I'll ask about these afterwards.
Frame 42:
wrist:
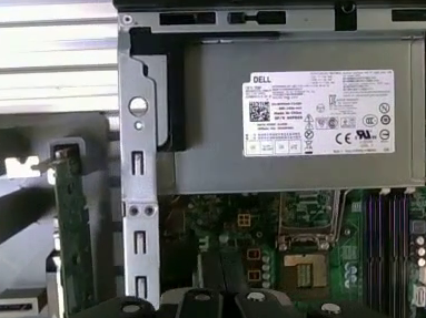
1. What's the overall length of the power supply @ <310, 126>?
0.122 m
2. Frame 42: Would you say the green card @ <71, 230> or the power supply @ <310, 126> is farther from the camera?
the green card
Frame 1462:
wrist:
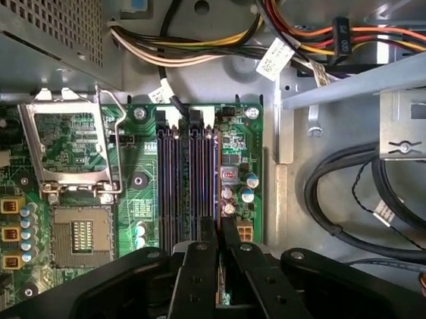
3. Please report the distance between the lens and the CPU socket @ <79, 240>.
0.195 m
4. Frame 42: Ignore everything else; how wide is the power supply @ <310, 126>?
0.076 m
